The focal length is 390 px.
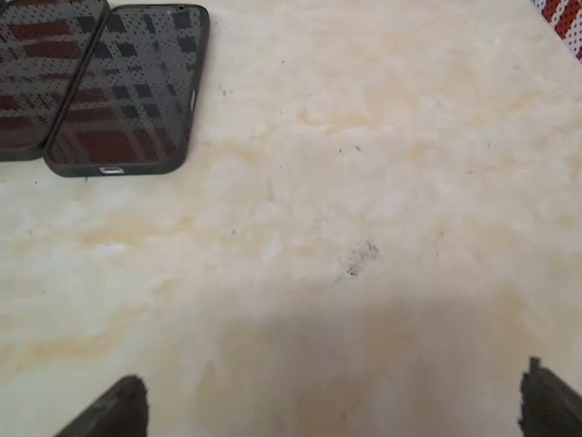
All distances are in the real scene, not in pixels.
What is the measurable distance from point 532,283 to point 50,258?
9.18 inches

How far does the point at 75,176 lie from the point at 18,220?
3.2cm

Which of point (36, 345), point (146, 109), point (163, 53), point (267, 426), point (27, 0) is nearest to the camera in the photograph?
point (267, 426)

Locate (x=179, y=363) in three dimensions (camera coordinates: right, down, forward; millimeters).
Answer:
(-44, 55, 171)

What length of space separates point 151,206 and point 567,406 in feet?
0.64

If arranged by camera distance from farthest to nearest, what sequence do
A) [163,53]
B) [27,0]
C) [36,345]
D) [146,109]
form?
[27,0]
[163,53]
[146,109]
[36,345]

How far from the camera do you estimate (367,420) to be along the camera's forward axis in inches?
6.11

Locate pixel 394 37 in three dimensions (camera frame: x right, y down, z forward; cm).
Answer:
(8.4, -13.5, 29.1)

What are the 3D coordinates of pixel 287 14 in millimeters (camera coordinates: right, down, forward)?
(-2, -160, 311)

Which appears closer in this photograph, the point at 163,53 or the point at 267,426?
the point at 267,426

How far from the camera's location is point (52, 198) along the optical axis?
8.65 inches

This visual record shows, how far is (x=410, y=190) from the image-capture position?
0.694ft

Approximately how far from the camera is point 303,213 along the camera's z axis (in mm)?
207

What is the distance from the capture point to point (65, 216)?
0.21 m

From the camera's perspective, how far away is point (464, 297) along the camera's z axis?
0.585 ft

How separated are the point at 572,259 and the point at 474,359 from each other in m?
0.08

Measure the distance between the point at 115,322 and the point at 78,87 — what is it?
0.15 metres

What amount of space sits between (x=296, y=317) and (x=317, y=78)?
6.38 inches

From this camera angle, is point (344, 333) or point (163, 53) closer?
point (344, 333)

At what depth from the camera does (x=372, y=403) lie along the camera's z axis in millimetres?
158

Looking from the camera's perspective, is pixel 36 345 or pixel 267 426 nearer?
pixel 267 426

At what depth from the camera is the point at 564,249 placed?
0.19 m

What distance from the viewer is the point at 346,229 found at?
0.20 m
